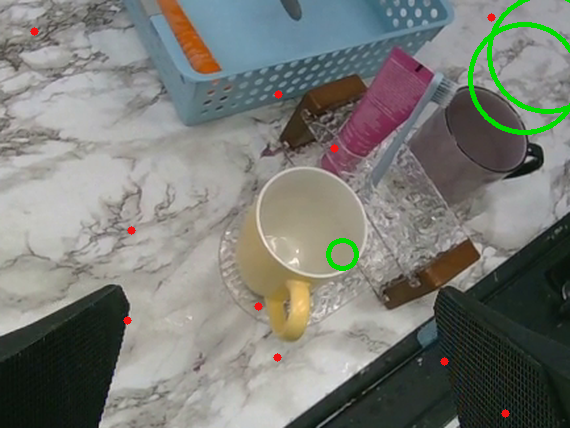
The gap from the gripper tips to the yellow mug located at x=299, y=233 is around 28.0 cm.
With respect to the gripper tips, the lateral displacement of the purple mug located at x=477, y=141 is 18.2 cm to the right.
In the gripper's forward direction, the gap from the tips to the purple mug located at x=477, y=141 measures 32.1 cm.
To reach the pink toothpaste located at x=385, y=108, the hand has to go right.
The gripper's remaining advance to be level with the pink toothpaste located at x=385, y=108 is 23.9 cm.
